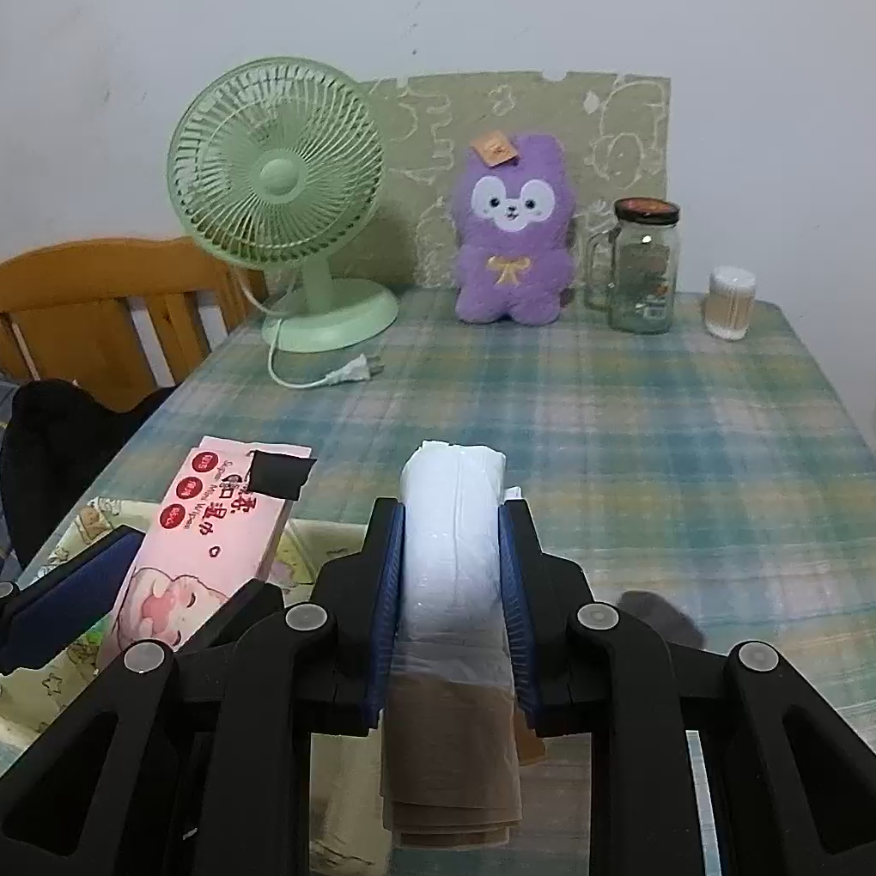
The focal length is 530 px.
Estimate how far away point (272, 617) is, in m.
0.078
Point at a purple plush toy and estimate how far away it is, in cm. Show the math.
Position in the image: (512, 212)
Edges: (458, 229), (567, 229)
Apparent size = 567 − 458 = 109 px
True size ≈ 12.3 cm
Distance = focal length × true size / apparent size = 530 × 12.3 / 109 = 59.8 cm
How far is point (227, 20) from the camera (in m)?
0.533
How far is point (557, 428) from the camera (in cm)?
44.1
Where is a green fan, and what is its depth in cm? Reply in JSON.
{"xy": [273, 170], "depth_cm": 43.3}
